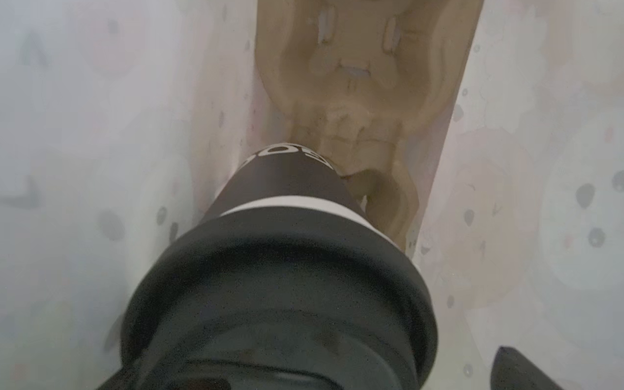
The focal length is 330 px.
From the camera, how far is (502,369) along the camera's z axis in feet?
0.284

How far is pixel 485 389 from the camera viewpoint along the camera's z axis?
0.662ft

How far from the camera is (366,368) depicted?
0.081 metres

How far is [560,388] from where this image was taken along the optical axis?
0.075 meters

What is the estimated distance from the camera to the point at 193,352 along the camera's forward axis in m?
0.079

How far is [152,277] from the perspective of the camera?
88 mm
